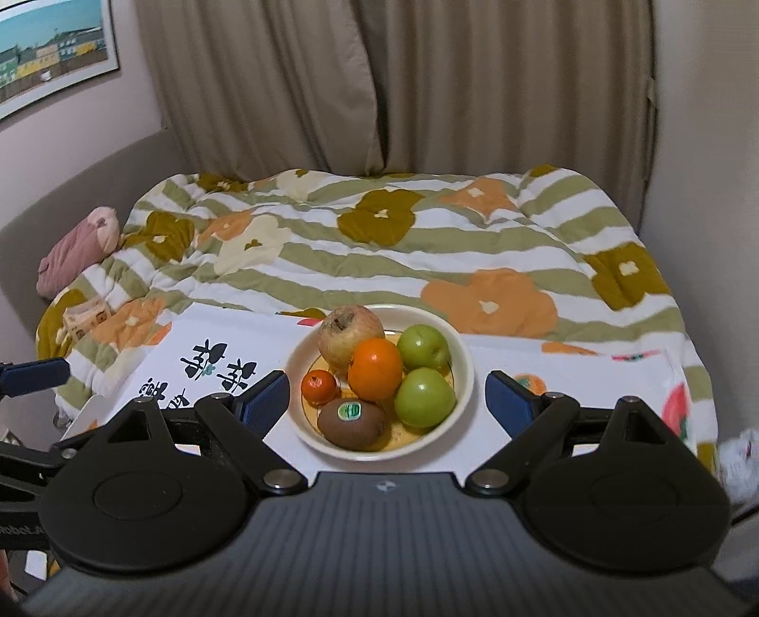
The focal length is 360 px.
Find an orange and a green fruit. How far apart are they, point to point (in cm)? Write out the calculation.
Orange: pixel (375, 371), depth ≈ 30.4 cm
Green fruit: pixel (425, 399), depth ≈ 29.8 cm
Difference in the image plane ≈ 5.0 cm
Depth difference = 30.4 - 29.8 = 0.6 cm
Straight-line distance = √(difference in the image plane² + depth difference²) = √(5.0² + 0.6²) = 5.0 cm
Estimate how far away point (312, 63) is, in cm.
108.6
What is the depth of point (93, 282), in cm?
86.1
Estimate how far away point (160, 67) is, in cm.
122.6
